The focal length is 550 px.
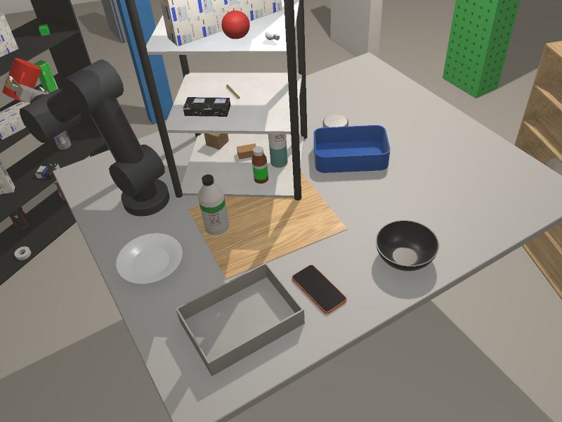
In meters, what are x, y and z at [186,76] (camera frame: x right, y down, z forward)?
(-0.287, -0.409, 1.662)

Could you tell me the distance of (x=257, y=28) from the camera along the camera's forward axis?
1360 millimetres

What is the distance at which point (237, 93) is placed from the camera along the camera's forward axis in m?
1.576

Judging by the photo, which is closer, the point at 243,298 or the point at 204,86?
the point at 243,298

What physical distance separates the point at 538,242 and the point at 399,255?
1265 mm

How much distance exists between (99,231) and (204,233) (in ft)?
0.999

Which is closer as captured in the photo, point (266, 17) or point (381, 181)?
point (266, 17)

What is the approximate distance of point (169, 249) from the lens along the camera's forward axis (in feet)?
4.838

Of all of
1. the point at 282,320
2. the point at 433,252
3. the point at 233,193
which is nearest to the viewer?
the point at 282,320

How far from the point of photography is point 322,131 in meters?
1.743

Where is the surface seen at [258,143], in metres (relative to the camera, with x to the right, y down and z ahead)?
(-0.072, -0.219, 1.780)

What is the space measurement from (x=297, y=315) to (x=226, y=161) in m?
0.650

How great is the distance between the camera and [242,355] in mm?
1226

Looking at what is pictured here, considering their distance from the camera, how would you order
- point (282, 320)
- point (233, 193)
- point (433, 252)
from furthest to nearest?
point (233, 193)
point (433, 252)
point (282, 320)

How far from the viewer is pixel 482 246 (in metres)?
1.432

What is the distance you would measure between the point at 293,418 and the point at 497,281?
1019mm

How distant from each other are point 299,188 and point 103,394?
3.624ft

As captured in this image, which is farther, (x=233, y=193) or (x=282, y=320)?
(x=233, y=193)

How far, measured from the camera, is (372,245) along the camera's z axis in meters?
1.455

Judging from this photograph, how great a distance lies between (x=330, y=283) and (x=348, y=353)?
79.2 cm

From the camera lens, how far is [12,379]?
6.758 feet

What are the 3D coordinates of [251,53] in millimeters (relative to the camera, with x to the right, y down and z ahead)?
(-70, -371, 1284)

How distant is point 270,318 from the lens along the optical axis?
4.279 feet
